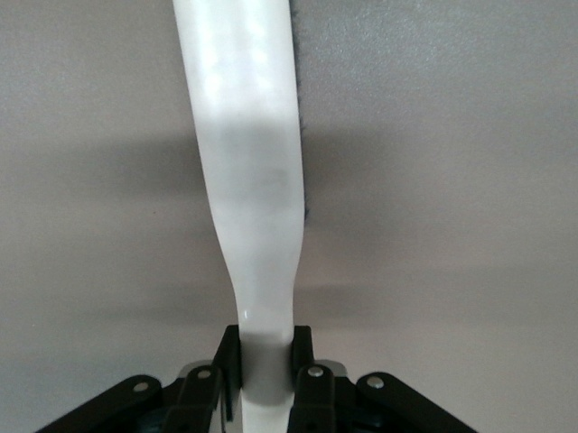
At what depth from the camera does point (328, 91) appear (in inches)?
6.40

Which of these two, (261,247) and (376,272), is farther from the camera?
(376,272)

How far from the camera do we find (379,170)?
172mm

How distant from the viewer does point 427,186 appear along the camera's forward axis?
6.82 inches

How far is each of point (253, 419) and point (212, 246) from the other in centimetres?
8.8

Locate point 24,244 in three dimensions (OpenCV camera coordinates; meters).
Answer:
(-0.156, 0.016, 0.203)

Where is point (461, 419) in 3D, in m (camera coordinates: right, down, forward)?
(0.108, 0.128, 0.219)

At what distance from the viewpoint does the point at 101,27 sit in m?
0.161

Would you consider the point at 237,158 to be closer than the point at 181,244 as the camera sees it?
Yes

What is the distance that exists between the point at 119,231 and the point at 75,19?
10.6cm

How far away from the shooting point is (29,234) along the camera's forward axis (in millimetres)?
200

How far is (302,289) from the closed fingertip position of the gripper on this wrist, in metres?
0.042

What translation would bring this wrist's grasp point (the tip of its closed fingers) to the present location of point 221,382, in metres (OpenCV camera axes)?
(-0.012, -0.005, -0.048)

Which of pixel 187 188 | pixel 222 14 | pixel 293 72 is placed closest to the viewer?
pixel 222 14

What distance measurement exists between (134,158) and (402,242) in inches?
5.77

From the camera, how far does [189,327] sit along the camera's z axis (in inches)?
8.37

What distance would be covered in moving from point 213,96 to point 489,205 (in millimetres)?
141

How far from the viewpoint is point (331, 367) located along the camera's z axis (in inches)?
5.65

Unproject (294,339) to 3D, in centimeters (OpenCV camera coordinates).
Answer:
(0.1, 5.0, 14.3)

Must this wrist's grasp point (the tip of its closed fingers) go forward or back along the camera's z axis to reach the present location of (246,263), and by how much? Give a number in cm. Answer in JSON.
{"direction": "back", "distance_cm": 2.4}

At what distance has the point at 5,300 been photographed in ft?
0.712

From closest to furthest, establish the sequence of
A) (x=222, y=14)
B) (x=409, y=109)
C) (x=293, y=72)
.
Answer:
(x=222, y=14)
(x=293, y=72)
(x=409, y=109)

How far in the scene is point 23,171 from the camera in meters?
0.188

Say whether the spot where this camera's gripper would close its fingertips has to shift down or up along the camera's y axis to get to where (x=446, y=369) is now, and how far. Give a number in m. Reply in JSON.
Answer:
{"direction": "down", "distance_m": 0.031}

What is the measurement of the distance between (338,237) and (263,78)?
9.3cm

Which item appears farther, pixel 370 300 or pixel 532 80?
pixel 370 300

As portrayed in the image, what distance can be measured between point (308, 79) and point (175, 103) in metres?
0.065
